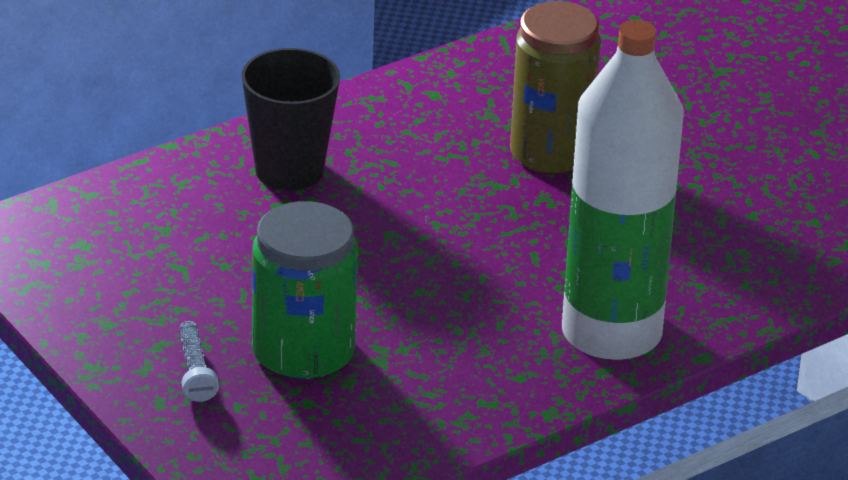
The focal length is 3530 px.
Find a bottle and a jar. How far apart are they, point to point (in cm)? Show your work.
Bottle: pixel (622, 202), depth ≈ 294.3 cm
Jar: pixel (304, 290), depth ≈ 294.3 cm
Difference across the image ≈ 27.5 cm
Depth difference = 294.3 - 294.3 = 0.0 cm
Total distance = √(difference across the image² + depth difference²) = √(27.5² + 0.0²) = 27.5 cm
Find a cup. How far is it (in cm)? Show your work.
Location: (290, 115)
Edge pixels: (290, 48), (290, 190)
Apparent span = 190 - 48 = 142 px
Real span ≈ 12.9 cm
Distance from the camera = focal length × real span / apparent span = 3530 × 12.9 / 142 = 320.7 cm
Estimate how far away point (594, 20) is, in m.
3.199
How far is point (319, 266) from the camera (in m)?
2.935
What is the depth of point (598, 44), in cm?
320.2
